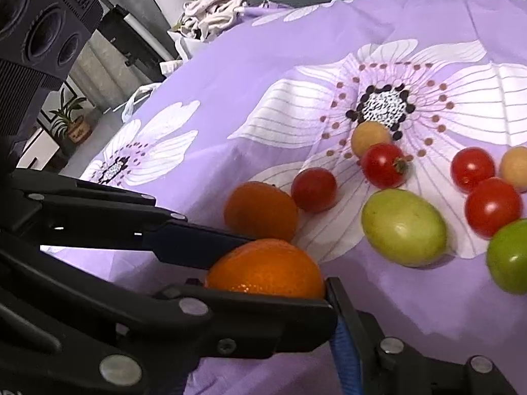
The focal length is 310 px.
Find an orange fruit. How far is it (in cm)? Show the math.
Pixel: (270, 266)
Opposite edges: (217, 262), (320, 272)
Apparent span = sqrt((320 - 217)^2 + (272 - 262)^2) = 103 px
Actual span ≈ 3.8 cm
Depth = focal length * actual span / apparent span = 310 * 3.8 / 103 = 11.4 cm
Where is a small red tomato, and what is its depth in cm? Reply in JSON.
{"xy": [494, 204], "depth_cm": 11.9}
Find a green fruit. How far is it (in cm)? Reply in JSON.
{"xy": [404, 227], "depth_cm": 13.0}
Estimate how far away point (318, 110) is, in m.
0.241
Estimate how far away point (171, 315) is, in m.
0.062
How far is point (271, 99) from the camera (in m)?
0.248
